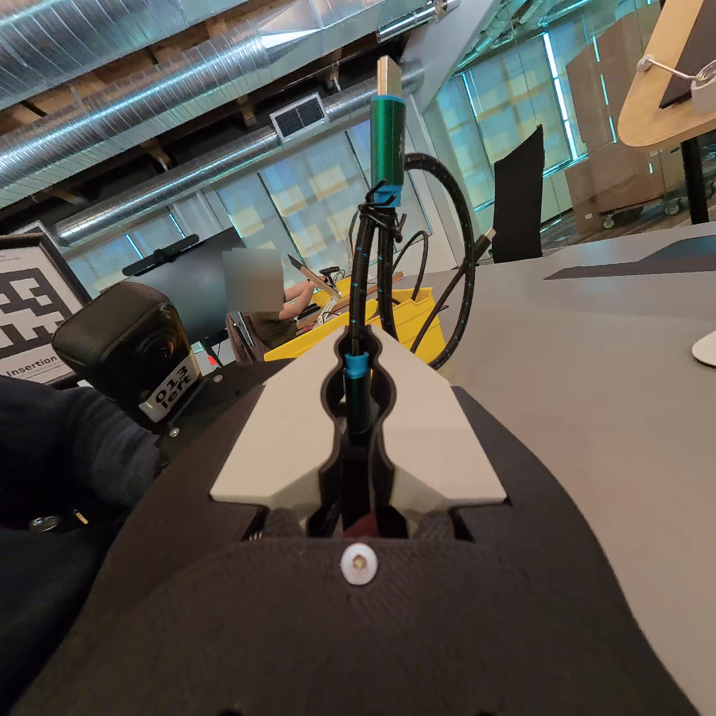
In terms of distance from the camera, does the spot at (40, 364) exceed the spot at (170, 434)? yes
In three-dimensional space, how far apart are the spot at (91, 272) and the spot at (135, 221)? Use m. about 0.996 m
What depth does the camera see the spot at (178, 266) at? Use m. about 3.401 m
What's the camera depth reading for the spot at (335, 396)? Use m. about 0.105 m
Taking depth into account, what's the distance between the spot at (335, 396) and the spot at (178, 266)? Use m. about 4.007 m
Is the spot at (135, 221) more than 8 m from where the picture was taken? no
